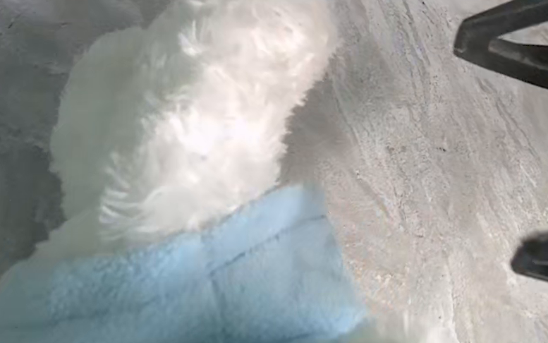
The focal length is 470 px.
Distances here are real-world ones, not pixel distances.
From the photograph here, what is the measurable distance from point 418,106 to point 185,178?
0.28 m

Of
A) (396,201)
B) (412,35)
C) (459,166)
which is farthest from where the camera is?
(412,35)

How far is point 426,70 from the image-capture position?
0.40 m

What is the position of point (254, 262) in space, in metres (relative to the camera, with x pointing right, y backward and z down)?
(-0.003, -0.144, 0.024)

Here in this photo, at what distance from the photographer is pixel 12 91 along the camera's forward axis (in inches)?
11.36

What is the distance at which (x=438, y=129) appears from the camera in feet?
1.25

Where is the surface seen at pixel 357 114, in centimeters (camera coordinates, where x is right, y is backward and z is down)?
(6.5, -35.8, -4.0)

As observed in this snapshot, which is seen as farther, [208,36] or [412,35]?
[412,35]

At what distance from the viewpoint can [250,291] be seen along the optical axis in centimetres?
14.1

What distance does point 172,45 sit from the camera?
16.1cm

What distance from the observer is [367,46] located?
1.274ft

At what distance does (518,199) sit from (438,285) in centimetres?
12.5

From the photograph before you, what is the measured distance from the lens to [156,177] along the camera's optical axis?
145mm

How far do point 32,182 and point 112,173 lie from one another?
14.5cm

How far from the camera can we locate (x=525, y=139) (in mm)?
419

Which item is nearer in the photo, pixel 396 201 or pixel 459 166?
pixel 396 201

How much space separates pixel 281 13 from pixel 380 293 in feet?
0.66

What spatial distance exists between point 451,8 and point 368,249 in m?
0.27

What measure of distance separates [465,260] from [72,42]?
28.7cm

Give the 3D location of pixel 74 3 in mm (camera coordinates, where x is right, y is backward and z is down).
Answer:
(-110, -317, -94)

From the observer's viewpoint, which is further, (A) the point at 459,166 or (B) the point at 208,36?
(A) the point at 459,166

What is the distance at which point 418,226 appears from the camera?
341mm

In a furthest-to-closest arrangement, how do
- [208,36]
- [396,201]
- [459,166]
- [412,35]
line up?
1. [412,35]
2. [459,166]
3. [396,201]
4. [208,36]
